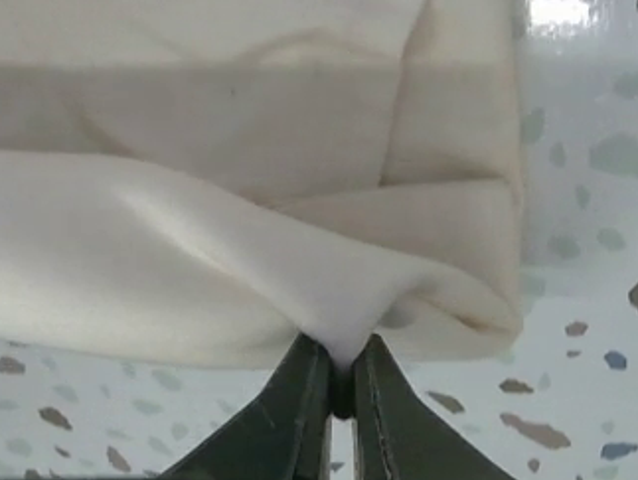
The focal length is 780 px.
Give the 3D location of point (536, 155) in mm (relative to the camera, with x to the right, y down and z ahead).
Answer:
(71, -28, 253)

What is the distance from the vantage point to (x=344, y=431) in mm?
360

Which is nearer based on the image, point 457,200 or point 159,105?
point 457,200

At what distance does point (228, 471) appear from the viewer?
0.264 ft

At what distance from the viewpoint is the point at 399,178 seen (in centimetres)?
26.6

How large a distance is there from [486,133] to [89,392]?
0.253m

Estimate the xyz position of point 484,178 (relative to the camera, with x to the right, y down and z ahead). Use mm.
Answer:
(55, -20, 256)

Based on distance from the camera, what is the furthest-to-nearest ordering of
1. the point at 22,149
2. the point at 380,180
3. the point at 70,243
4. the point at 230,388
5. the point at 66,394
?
the point at 66,394, the point at 230,388, the point at 22,149, the point at 380,180, the point at 70,243

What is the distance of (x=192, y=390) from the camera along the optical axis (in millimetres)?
373

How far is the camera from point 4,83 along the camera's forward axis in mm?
296

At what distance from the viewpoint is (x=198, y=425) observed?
0.387 metres

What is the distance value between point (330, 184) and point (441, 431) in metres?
0.185

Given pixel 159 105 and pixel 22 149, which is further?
pixel 22 149

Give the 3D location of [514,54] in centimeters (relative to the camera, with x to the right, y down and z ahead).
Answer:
(6.0, -5.7, 23.6)

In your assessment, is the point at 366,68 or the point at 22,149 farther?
the point at 22,149

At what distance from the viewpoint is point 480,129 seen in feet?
0.814

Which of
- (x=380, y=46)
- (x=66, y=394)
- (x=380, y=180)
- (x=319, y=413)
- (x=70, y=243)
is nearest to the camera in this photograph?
(x=319, y=413)

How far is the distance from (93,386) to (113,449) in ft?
0.157

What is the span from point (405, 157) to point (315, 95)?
36 mm

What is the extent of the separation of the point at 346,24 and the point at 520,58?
2.15 inches

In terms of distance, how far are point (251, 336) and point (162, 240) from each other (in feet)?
0.087

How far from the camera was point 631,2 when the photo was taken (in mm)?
218

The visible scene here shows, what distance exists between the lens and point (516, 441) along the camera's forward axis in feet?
1.079
